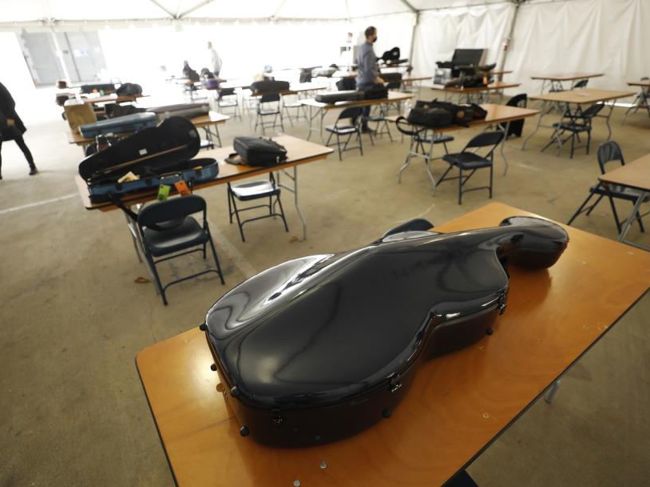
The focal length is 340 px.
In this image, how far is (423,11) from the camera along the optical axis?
1248cm

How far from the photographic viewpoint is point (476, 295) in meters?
0.92

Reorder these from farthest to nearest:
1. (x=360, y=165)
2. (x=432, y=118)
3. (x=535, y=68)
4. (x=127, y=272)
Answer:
(x=535, y=68) → (x=360, y=165) → (x=432, y=118) → (x=127, y=272)

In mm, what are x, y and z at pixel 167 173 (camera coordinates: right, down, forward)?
(-1124, -499, 2391)

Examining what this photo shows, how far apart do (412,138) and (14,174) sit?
20.9 feet

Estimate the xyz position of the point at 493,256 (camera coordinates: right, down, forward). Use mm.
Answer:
(499, 40, 1058)

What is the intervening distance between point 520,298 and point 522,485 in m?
0.90

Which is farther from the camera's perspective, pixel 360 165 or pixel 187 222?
pixel 360 165

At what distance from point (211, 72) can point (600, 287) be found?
10940 millimetres

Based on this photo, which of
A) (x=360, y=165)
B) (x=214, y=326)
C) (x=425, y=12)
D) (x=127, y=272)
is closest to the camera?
(x=214, y=326)

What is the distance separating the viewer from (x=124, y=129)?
3.69m

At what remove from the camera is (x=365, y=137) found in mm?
6999

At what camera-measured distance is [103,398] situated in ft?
6.18

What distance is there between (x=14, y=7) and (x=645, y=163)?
12.5 metres

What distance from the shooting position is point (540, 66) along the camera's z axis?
10.1 m

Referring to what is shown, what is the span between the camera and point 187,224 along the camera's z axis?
2686 mm

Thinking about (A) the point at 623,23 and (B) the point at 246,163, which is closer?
(B) the point at 246,163

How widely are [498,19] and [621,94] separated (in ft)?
20.6

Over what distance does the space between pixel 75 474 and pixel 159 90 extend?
1420cm

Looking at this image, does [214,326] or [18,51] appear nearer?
[214,326]

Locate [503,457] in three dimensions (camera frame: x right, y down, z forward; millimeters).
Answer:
(808, 976, 1615)

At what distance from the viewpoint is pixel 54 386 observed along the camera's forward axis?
1.96 meters

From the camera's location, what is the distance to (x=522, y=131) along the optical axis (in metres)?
7.03
